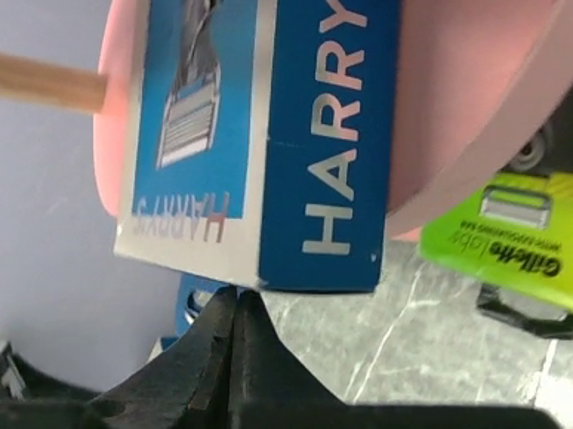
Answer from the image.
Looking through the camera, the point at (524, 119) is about 123 millimetres away.
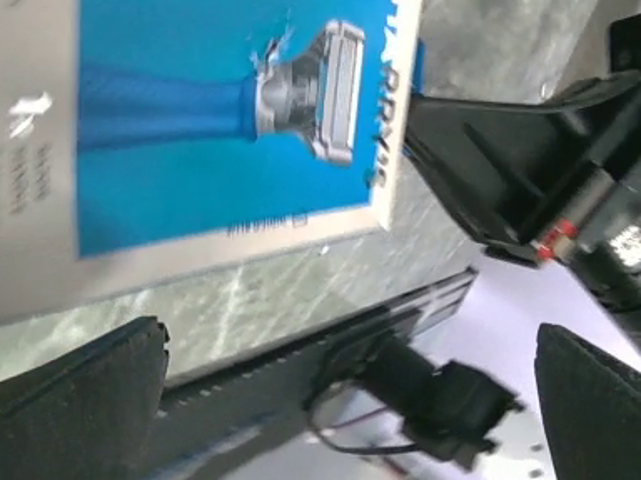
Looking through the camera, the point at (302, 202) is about 227 millimetres away.
